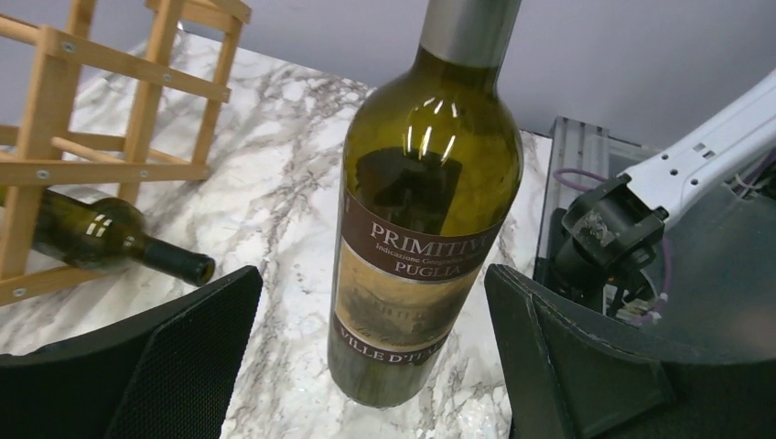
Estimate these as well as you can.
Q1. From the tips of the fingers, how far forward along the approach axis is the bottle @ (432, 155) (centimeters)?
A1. 2.3cm

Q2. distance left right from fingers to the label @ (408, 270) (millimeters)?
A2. right by 14mm

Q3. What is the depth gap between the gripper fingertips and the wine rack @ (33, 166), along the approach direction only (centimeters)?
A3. 15.6cm

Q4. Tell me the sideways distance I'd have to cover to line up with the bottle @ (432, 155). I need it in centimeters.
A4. right by 2.1cm

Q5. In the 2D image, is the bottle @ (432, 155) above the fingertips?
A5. yes

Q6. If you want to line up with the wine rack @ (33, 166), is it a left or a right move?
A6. left

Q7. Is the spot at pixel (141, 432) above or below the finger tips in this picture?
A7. below

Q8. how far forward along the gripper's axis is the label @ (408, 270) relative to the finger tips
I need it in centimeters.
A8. 0.9cm

